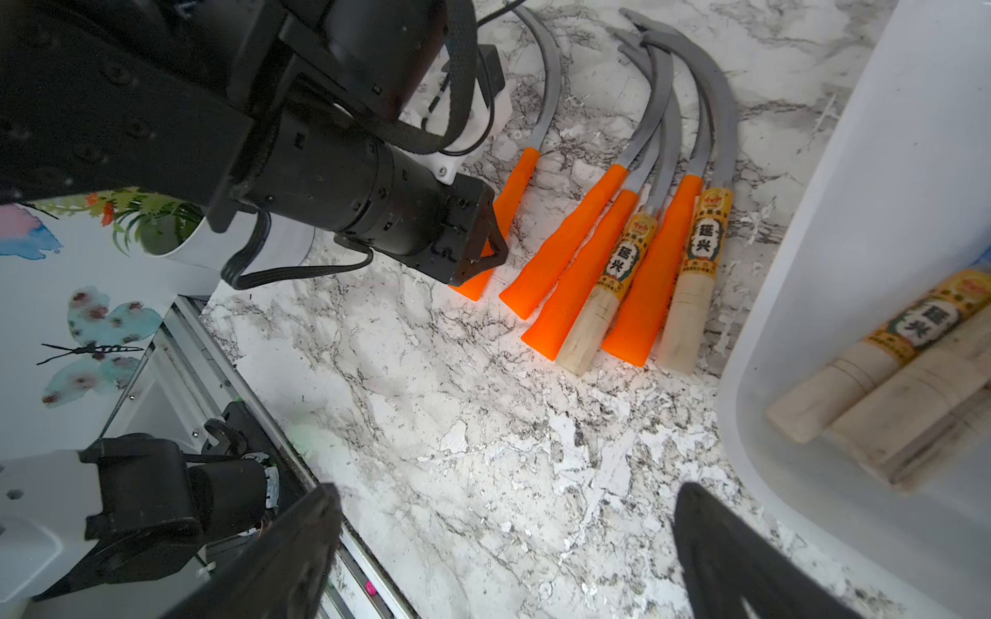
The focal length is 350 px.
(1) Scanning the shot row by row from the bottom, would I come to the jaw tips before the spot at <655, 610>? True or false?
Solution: False
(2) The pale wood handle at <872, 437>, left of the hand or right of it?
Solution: Right
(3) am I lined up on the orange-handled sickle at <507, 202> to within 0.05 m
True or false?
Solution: True
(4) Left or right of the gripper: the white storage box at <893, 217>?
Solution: Right
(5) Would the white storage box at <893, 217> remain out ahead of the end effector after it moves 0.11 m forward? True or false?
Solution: True
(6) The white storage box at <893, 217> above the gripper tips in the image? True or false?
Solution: True
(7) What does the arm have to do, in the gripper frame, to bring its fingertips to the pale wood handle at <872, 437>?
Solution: 0.195 m to the right, then 0.050 m down, then 0.072 m forward
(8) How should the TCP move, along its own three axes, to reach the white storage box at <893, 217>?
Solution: 0.254 m to the right, then 0.036 m up, then 0.164 m forward
